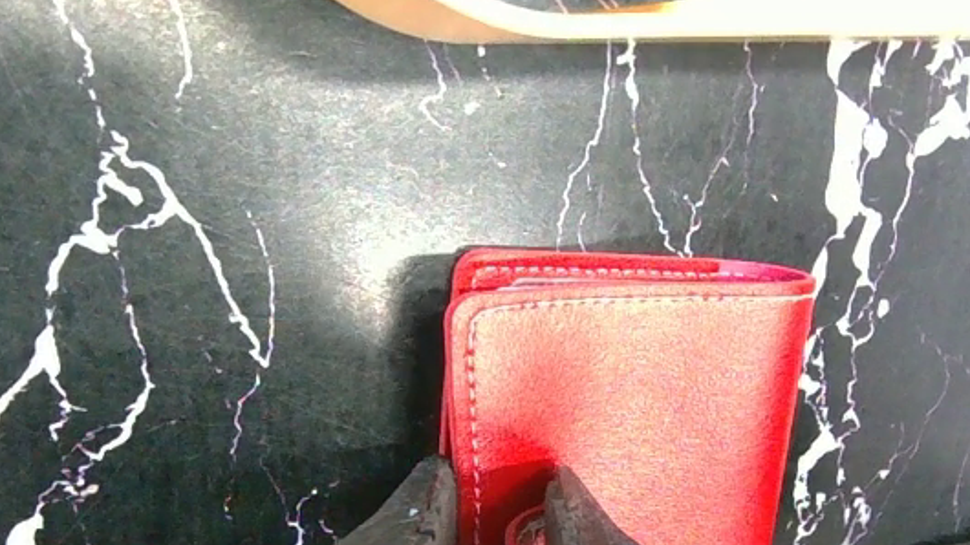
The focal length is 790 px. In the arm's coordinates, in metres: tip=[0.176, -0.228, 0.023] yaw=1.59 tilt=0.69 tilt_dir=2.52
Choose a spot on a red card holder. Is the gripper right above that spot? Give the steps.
Red card holder: at (623, 355)
Going straight down, the gripper lands at: (496, 479)
Offset right in the picture ≈ 0.022 m
Offset up in the picture ≈ 0.024 m
Picture right, in the arm's axes = (cos(yaw), sin(yaw)) = (cos(1.59), sin(1.59)) = (-0.019, 1.000)
Picture up, in the arm's axes = (-sin(yaw), cos(yaw)) = (-1.000, -0.019)
Move = offset right · picture right + offset up · picture up = 0.022 · (-0.019, 1.000) + 0.024 · (-1.000, -0.019) = (-0.024, 0.022) m
Target = tip + move = (0.176, -0.228) + (-0.024, 0.022) = (0.152, -0.206) m
Distance to move = √((-0.024)² + 0.022²) = 0.033 m
Lined up (within 0.02 m)? 0.033 ≥ 0.02, so no
